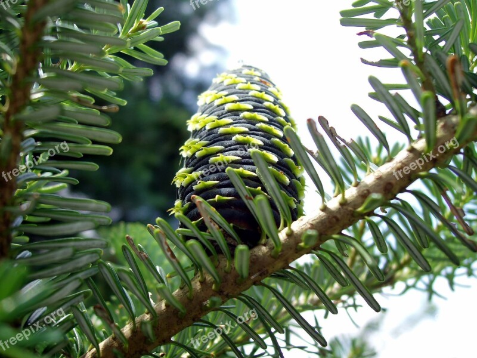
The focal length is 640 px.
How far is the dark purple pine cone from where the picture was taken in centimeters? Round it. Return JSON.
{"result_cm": 19}
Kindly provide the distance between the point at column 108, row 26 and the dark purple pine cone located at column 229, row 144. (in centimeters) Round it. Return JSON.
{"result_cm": 5}
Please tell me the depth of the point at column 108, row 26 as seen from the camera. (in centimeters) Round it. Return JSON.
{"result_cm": 16}
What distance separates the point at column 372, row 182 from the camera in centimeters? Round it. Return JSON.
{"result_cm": 17}
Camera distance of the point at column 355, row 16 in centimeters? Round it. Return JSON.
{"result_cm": 19}
